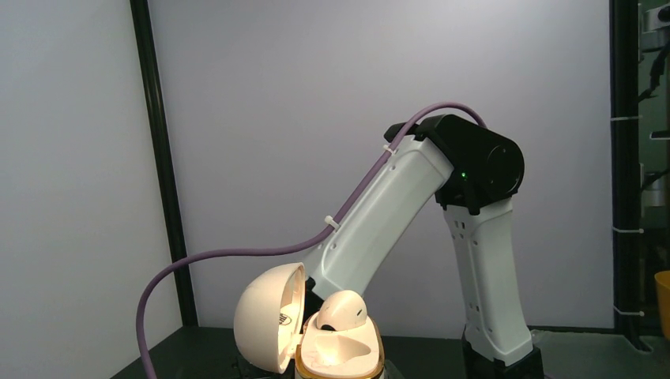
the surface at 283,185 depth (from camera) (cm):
83
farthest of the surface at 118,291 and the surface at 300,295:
surface at 118,291
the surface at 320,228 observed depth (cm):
82
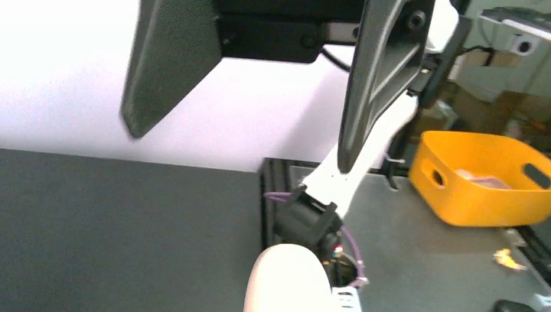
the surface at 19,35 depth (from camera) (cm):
60
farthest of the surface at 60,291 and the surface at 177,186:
surface at 177,186
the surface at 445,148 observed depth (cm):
78
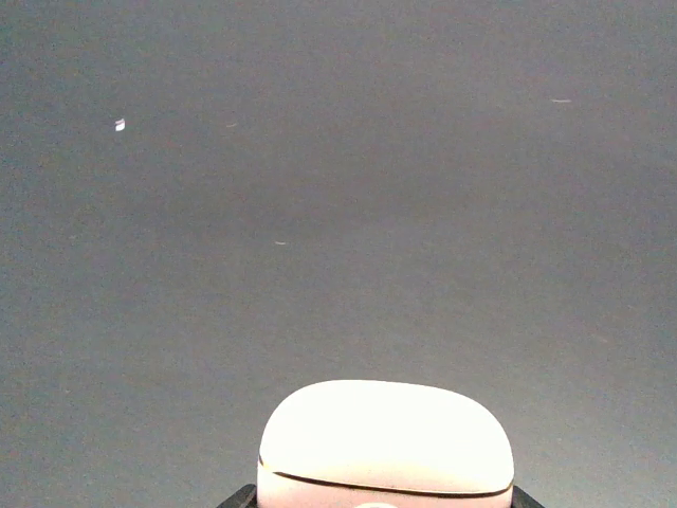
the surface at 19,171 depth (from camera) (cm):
28
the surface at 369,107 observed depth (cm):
27
